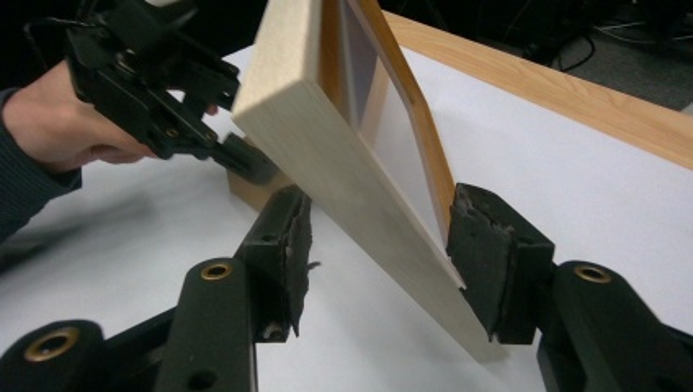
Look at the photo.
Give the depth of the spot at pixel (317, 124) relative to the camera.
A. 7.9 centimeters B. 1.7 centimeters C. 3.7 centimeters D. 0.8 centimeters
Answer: A.
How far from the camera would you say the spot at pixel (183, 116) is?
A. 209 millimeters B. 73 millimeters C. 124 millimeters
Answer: A.
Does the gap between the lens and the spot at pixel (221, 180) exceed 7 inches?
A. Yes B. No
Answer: A.
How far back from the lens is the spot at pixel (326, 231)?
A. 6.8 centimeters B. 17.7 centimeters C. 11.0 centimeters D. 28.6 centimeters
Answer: D.
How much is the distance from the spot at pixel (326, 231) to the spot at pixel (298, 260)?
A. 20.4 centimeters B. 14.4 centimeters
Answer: A.
